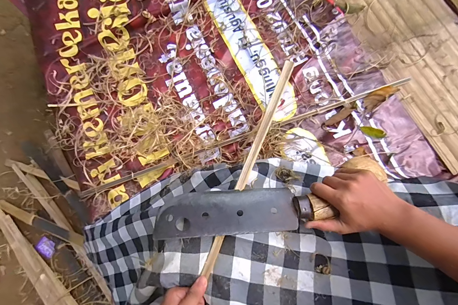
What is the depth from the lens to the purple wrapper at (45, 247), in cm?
96.5
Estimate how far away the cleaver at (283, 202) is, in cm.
36.0
